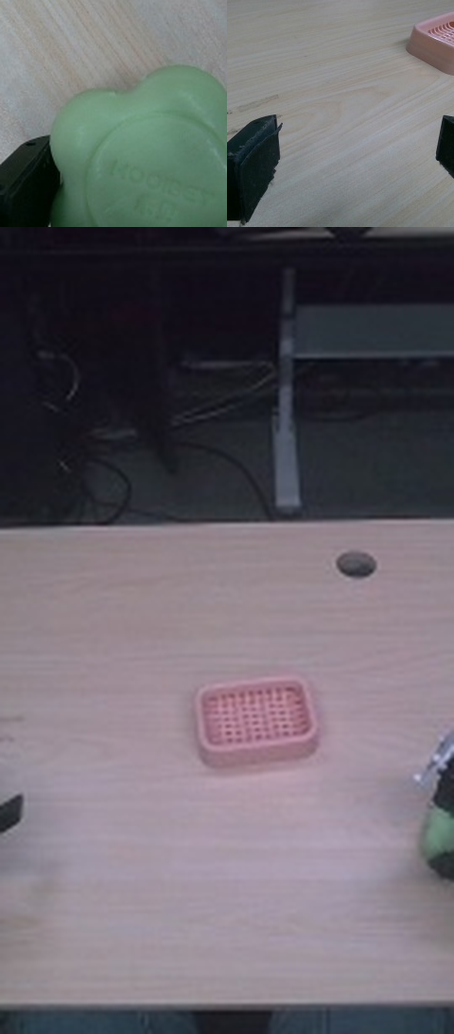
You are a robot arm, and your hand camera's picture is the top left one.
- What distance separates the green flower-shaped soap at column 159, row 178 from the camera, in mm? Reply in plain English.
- The green flower-shaped soap at column 159, row 178 appears at a camera distance of 63 mm.
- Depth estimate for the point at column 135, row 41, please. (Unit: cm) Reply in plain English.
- Seen from the camera, the point at column 135, row 41 lies at a depth of 10.6 cm.
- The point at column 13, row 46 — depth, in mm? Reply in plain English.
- From the viewpoint of this photo, the point at column 13, row 46 is 107 mm away.
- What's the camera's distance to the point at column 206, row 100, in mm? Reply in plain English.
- Relative to the camera, the point at column 206, row 100 sits at a depth of 65 mm.
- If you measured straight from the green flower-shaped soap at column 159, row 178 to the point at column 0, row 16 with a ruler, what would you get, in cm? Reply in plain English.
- The distance separating the green flower-shaped soap at column 159, row 178 and the point at column 0, row 16 is roughly 8.2 cm.
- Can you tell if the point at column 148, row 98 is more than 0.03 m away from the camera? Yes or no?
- Yes
